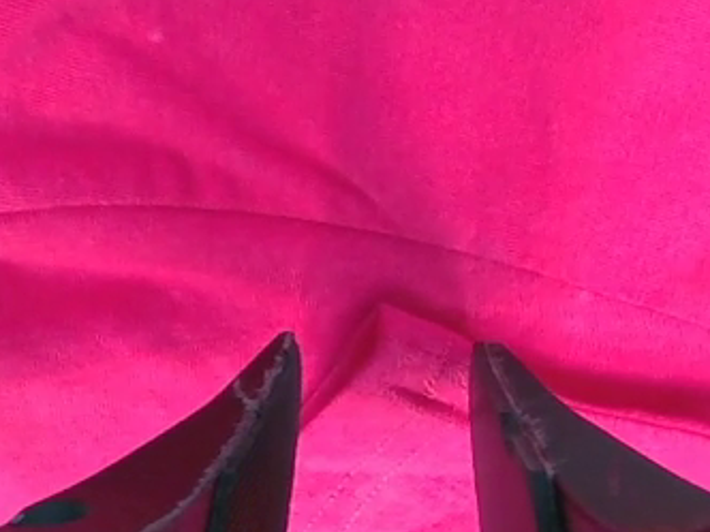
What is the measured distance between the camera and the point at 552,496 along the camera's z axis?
0.266ft

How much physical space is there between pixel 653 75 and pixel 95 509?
0.117 m

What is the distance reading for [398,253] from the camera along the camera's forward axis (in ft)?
0.518

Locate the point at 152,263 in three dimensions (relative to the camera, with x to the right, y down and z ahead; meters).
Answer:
(-0.036, 0.000, 0.155)

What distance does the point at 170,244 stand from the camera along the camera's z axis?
15.4 cm

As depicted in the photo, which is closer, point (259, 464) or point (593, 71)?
point (259, 464)

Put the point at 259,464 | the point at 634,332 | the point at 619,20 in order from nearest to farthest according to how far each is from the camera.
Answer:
the point at 259,464 < the point at 619,20 < the point at 634,332

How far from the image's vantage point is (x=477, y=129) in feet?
0.486

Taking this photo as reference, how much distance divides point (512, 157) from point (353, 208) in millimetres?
30

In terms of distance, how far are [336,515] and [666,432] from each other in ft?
0.233

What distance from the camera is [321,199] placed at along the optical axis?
0.504 feet

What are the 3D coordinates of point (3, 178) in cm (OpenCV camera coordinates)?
(-5.9, -1.5, 14.5)

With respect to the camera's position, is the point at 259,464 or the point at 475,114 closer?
the point at 259,464

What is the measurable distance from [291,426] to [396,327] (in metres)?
0.030

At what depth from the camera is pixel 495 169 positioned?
151 millimetres

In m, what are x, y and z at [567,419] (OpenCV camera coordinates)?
(0.027, 0.019, 0.104)

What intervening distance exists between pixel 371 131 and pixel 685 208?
0.062 meters

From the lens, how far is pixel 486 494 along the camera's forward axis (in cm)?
12.3

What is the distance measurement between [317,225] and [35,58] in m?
0.055

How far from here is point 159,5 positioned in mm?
139

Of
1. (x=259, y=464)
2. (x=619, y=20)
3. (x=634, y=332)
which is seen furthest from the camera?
(x=634, y=332)

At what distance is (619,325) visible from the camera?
0.164 m
